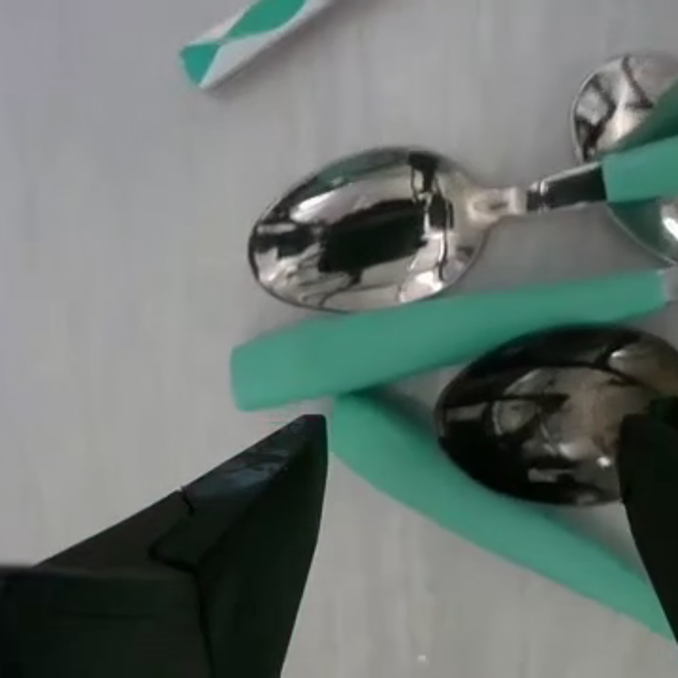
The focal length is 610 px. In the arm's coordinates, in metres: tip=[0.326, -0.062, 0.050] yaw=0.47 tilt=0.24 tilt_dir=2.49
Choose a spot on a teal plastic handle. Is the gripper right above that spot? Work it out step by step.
Teal plastic handle: at (381, 443)
Spot straight below the gripper: (472, 404)
Gap right in the image ≈ -0.022 m
Gap up in the image ≈ -0.011 m
Image right, in the arm's axes = (cos(yaw), sin(yaw)) = (cos(0.47), sin(0.47)) = (0.892, 0.453)
Image up, in the arm's axes = (-sin(yaw), cos(yaw)) = (-0.453, 0.892)
Move = gap right × image right + gap up × image up = -0.022 × (0.892, 0.453) + (-0.011) × (-0.453, 0.892) = (-0.015, -0.020) m
Goal = tip + move = (0.326, -0.062) + (-0.015, -0.020) = (0.311, -0.082) m
Distance to move = √((-0.015)² + (-0.020)²) = 0.025 m
Lined up (within 0.02 m)? 0.025 ≥ 0.02, so no
